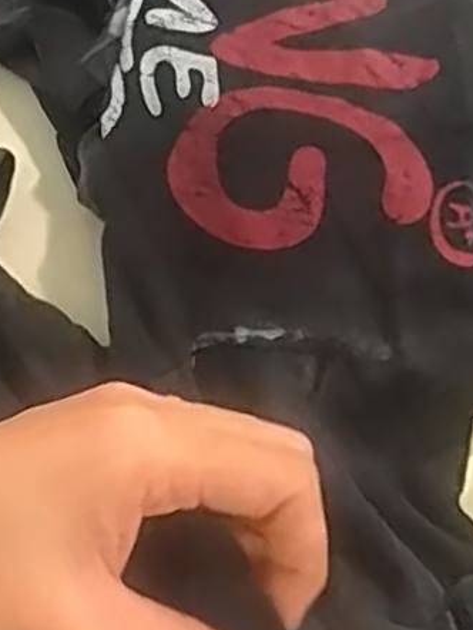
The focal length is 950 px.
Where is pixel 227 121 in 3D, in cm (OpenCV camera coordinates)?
(-0.4, -8.9, 43.2)

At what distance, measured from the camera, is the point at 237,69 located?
431 mm

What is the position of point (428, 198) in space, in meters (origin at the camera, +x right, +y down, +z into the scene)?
(0.084, -0.053, 0.432)

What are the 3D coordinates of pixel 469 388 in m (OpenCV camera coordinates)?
(0.111, 0.033, 0.484)

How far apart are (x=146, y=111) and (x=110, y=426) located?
0.821 feet

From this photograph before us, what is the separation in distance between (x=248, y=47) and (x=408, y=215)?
0.105m

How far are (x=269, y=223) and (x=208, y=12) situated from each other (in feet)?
0.348

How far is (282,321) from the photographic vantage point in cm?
43.3

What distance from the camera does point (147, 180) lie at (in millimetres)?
460

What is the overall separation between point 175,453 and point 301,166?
0.221 meters

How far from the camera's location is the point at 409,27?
1.448 feet

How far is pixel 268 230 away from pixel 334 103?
2.52 inches

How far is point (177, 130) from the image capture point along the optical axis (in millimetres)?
446

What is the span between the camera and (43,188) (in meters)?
0.523

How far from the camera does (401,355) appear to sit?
0.450 metres

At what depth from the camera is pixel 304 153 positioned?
1.390ft

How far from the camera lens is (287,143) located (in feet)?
1.396
